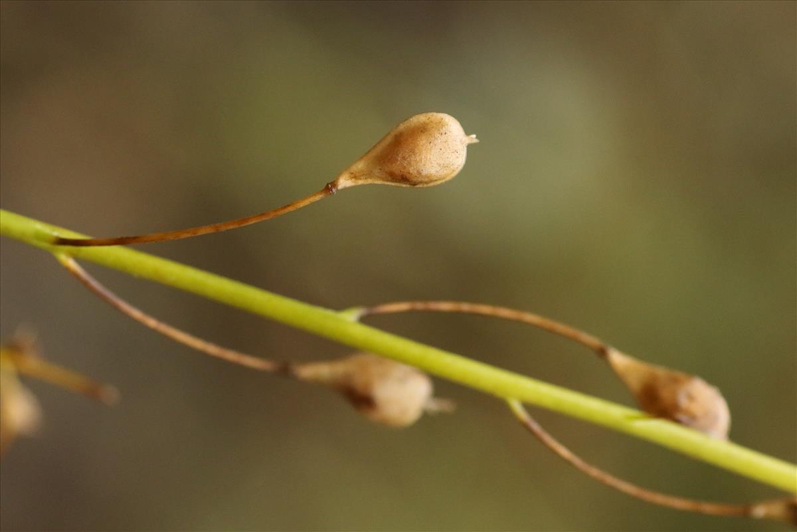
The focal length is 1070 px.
does the camera sit more than 30 mm from the dried plant stem @ x=200, y=228
Yes or no? Yes
how far away is pixel x=377, y=384 from the camera in this shot
Give it in mm. Digits only. 69
At what distance from the camera does pixel x=355, y=320 appear (mm)? Digits only. 65
How far does pixel x=382, y=168 lie from the point of view of this shot (mm)? Digits only. 60
Pixel x=650, y=386 — depth (mm)? Digits only. 67
